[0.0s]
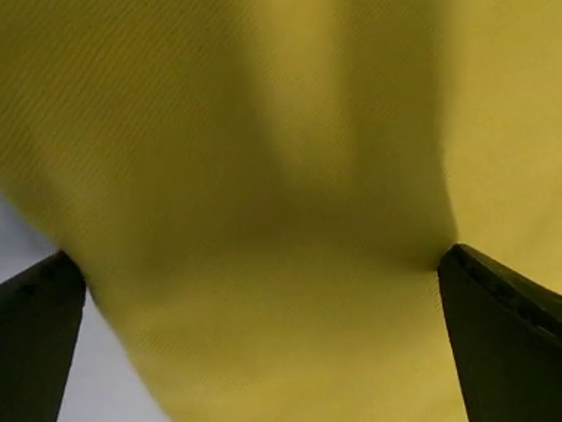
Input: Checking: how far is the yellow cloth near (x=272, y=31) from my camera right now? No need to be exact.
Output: The depth is 11 cm.
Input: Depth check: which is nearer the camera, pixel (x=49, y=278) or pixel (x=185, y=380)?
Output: It looks like pixel (x=49, y=278) is nearer.
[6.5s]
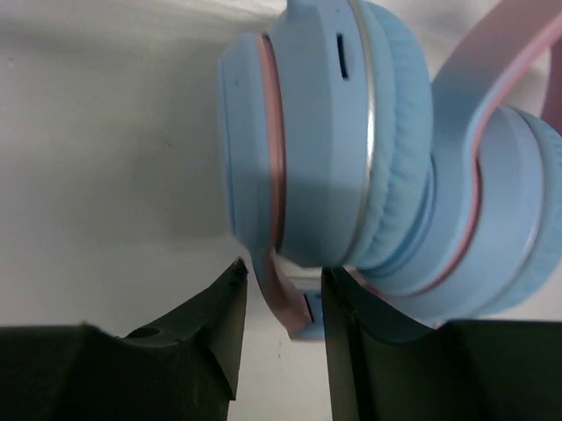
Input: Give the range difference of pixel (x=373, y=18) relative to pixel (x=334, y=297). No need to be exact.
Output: About -3 cm.
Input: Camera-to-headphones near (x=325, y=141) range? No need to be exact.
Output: 8 cm.
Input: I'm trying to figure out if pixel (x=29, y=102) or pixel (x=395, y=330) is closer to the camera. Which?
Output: The nearer one is pixel (x=395, y=330).
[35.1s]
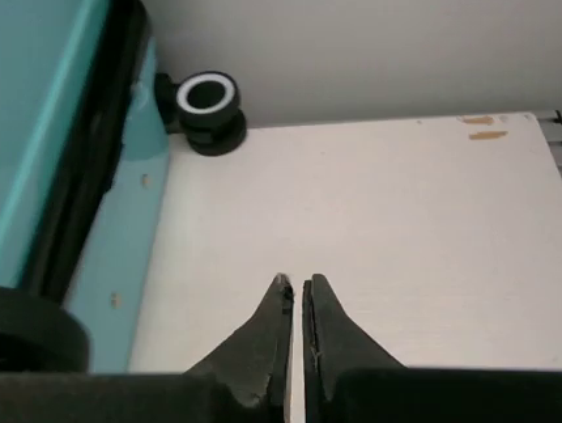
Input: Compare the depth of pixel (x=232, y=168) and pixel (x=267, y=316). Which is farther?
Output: Pixel (x=232, y=168) sits farther back.
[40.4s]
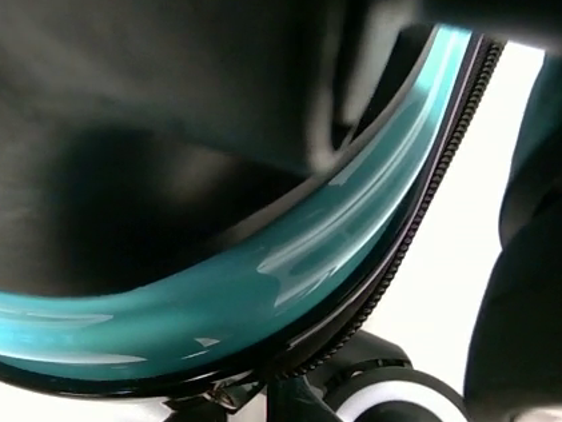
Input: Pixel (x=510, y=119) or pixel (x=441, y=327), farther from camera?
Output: Pixel (x=510, y=119) is the more distant one.
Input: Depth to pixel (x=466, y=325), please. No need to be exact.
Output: I'd say 21 cm.
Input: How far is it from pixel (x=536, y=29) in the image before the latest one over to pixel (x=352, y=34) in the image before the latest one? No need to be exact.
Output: roughly 15 cm
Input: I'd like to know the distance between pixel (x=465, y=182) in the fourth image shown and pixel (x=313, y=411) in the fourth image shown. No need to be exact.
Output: That's roughly 17 cm.
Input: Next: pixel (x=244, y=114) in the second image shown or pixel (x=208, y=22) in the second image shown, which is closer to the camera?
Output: Pretty sure it's pixel (x=244, y=114) in the second image shown.
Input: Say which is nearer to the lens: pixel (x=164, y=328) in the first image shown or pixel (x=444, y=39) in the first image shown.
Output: Pixel (x=444, y=39) in the first image shown, by the look of it.
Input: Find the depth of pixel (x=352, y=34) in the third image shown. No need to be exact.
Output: Around 41 cm.
